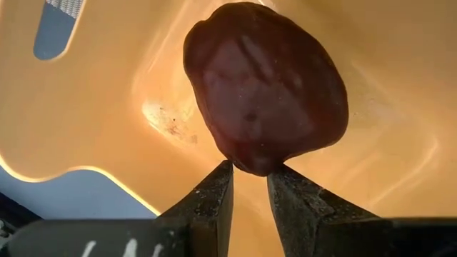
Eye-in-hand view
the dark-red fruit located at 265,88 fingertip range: 4.2 centimetres
